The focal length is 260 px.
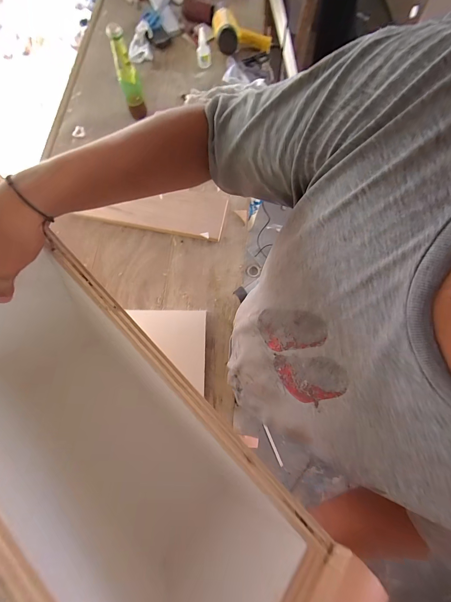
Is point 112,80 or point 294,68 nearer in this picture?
point 112,80

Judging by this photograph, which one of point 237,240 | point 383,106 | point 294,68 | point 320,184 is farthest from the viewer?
point 294,68

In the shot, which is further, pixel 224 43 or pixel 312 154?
pixel 224 43

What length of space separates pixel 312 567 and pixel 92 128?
42.55 inches

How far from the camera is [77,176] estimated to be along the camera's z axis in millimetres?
239

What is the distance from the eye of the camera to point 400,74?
6.52 inches

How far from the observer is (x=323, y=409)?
0.818ft

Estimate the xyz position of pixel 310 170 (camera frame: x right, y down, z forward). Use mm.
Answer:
(73, -112, 224)

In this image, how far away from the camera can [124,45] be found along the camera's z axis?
0.646 metres

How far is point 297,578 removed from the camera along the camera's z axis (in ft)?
0.655

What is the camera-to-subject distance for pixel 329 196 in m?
0.207

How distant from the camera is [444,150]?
0.157 metres

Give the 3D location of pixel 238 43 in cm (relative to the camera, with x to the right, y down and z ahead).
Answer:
(4.5, -86.6, 88.2)

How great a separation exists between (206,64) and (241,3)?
0.387m

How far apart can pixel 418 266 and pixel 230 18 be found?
1111 millimetres

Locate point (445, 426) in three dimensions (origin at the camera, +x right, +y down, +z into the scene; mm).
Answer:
(137, 78, 163)

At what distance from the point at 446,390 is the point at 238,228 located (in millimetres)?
631

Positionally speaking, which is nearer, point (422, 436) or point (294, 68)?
point (422, 436)

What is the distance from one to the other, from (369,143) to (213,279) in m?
0.515

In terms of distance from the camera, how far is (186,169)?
0.318 m

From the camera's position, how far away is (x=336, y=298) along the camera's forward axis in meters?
0.209

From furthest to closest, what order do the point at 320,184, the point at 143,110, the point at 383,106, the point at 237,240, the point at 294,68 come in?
the point at 294,68 → the point at 143,110 → the point at 237,240 → the point at 320,184 → the point at 383,106

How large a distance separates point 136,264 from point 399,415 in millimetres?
647
